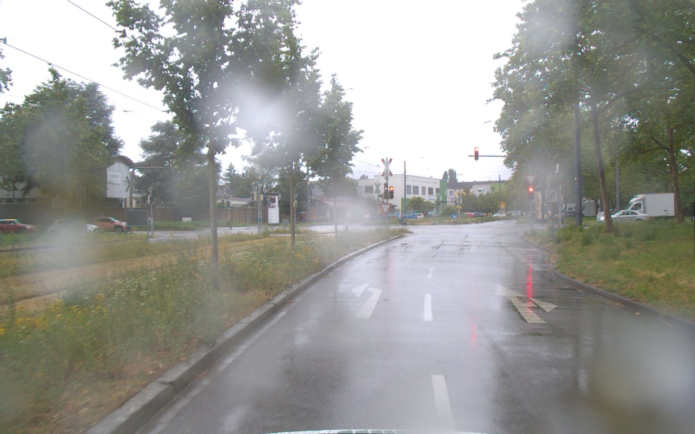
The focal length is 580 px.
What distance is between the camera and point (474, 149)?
41.1 metres

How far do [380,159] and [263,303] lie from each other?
109ft

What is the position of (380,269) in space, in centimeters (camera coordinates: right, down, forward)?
(171, 338, 3705)

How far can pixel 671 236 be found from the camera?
2053 cm

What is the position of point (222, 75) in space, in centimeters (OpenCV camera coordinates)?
(-226, -226, 1006)

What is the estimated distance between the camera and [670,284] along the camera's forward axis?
10.9 meters

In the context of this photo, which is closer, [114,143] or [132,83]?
[132,83]

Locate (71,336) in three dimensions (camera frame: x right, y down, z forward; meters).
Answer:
(-2.56, 1.07, 5.31)

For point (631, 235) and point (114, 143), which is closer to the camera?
point (631, 235)

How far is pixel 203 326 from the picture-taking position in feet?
21.0

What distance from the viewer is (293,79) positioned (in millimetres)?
16789

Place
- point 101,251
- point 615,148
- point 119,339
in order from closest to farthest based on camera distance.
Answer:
point 119,339
point 101,251
point 615,148

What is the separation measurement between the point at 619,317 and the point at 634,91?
2219 cm

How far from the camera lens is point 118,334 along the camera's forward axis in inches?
214

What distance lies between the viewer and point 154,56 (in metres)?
9.77

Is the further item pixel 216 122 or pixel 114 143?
pixel 114 143

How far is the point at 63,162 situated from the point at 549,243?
2055 cm

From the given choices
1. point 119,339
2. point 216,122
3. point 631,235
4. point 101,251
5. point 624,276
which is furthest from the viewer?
point 631,235

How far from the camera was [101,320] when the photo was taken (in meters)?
5.74

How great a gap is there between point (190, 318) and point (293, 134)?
1000 centimetres

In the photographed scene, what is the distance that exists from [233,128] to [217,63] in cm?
113

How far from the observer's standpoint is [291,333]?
292 inches

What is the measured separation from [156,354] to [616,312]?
7.02 meters
